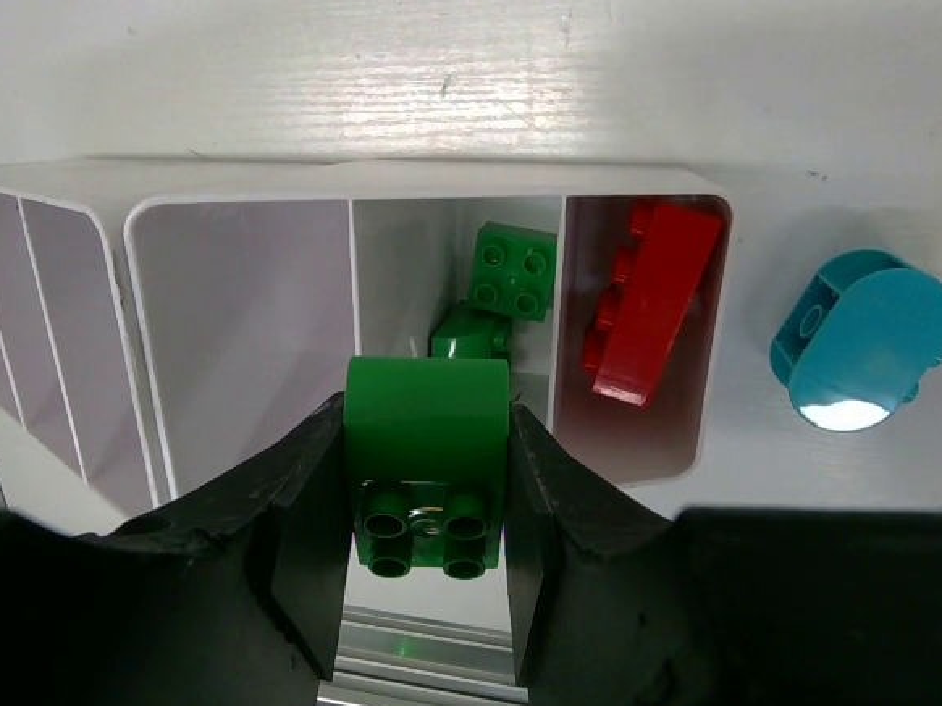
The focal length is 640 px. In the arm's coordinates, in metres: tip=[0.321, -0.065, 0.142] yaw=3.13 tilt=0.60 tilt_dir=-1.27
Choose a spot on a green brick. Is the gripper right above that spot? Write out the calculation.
Green brick: pixel (514, 259)
Going straight down, the gripper lands at: (429, 412)
Offset right in the image ≈ 0.006 m
Offset up in the image ≈ 0.017 m
Image right, in the arm's axes = (cos(yaw), sin(yaw)) = (cos(3.13), sin(3.13)) = (-1.000, 0.012)
Image up, in the arm's axes = (-sin(yaw), cos(yaw)) = (-0.012, -1.000)
Move = offset right × image right + offset up × image up = 0.006 × (-1.000, 0.012) + 0.017 × (-0.012, -1.000) = (-0.006, -0.017) m
Target = tip + move = (0.321, -0.065) + (-0.006, -0.017) = (0.315, -0.082) m
Distance to move = √((-0.006)² + (-0.017)²) = 0.018 m
Lined up (within 0.02 m)? 0.018 < 0.02, so yes
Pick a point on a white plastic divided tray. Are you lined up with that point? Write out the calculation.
White plastic divided tray: pixel (162, 310)
Going straight down, the gripper lands at: (429, 412)
Offset right in the image ≈ -0.069 m
Offset up in the image ≈ 0.020 m
Image right, in the arm's axes = (cos(yaw), sin(yaw)) = (cos(3.13), sin(3.13)) = (-1.000, 0.012)
Image up, in the arm's axes = (-sin(yaw), cos(yaw)) = (-0.012, -1.000)
Move = offset right × image right + offset up × image up = -0.069 × (-1.000, 0.012) + 0.020 × (-0.012, -1.000) = (0.069, -0.021) m
Target = tip + move = (0.321, -0.065) + (0.069, -0.021) = (0.390, -0.086) m
Distance to move = √(0.069² + (-0.021)²) = 0.072 m
Lined up (within 0.02 m)? 0.072 ≥ 0.02, so no
